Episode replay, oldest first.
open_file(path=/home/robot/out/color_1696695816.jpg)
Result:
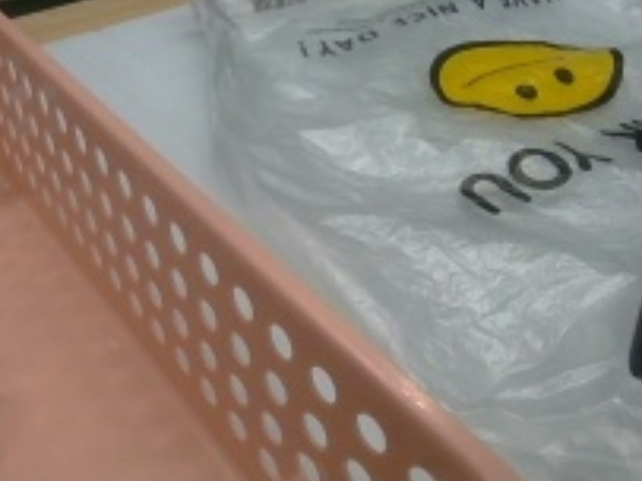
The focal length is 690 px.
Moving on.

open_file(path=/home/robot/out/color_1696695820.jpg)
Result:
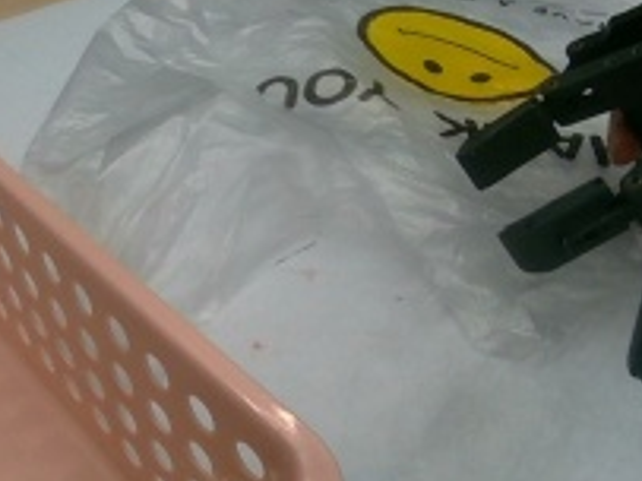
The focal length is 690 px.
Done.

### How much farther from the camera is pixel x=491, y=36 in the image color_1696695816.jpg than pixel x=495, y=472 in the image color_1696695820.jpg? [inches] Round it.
9

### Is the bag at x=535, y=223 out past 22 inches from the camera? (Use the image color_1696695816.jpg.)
no

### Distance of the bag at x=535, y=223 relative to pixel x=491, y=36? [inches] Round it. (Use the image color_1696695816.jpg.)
7

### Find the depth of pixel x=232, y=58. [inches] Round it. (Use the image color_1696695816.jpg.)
16

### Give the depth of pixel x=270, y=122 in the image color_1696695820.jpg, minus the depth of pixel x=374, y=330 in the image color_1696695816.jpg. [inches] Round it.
4

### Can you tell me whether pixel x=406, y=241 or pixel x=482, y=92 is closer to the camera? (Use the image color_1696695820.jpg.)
pixel x=406, y=241

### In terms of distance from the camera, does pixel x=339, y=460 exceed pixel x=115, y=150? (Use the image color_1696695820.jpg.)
no

